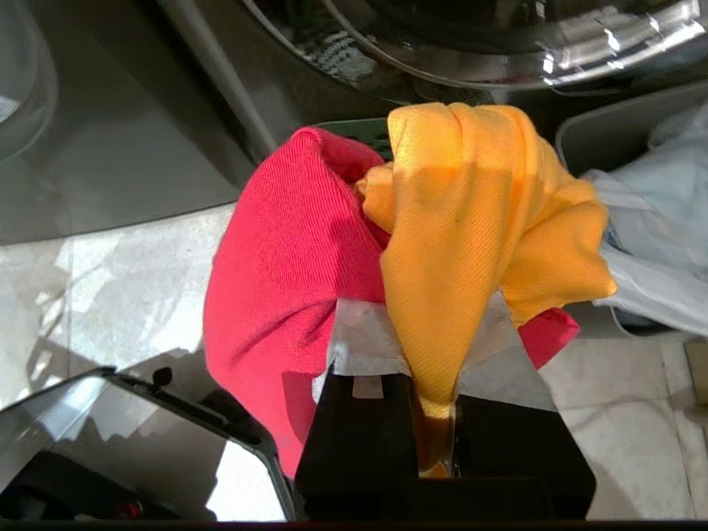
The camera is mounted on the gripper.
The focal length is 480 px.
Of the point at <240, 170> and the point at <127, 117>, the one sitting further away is the point at <240, 170>.
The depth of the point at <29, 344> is 869 mm.
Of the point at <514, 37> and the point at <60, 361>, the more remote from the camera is the point at <60, 361>.
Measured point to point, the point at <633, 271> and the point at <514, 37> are 262 mm apart.
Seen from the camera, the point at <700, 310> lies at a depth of 450 mm.
